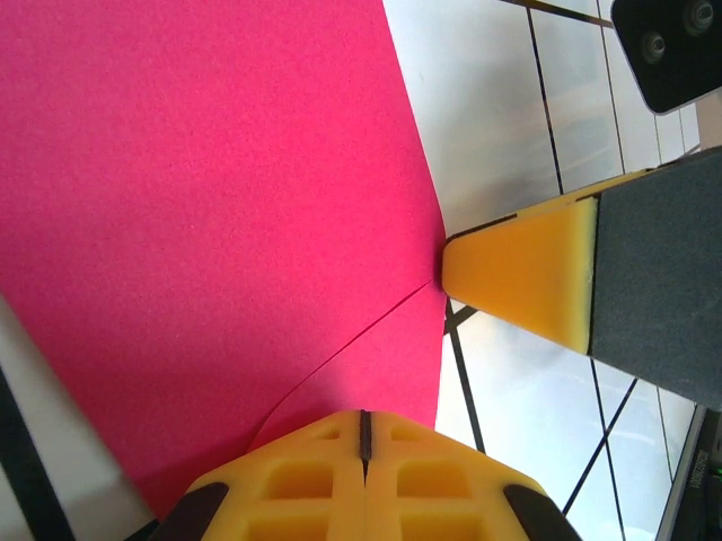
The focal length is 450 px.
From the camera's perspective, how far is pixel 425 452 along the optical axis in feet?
0.239

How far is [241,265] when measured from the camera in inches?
3.33

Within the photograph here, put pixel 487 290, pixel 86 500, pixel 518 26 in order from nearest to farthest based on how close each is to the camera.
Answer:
1. pixel 86 500
2. pixel 487 290
3. pixel 518 26

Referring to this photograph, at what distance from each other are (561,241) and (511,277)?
0.047 feet

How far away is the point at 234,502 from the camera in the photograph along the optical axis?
0.198ft

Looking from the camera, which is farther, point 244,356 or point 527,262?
point 527,262

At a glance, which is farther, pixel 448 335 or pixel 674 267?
pixel 448 335

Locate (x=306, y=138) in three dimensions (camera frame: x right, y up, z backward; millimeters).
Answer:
(-11, 29, -97)

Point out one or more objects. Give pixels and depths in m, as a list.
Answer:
- paper [226,203]: 0.083 m

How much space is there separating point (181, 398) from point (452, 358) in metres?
0.080

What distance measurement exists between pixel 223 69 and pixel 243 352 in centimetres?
5.4

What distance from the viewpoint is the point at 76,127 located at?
6.6cm

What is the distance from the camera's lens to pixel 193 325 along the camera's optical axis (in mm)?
77

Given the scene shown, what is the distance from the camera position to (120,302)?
6.9cm

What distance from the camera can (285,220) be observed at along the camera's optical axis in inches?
3.63

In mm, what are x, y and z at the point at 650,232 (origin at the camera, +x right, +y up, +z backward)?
(63, 9, -96)

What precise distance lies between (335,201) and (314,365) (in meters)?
0.037

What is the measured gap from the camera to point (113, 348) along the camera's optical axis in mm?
68
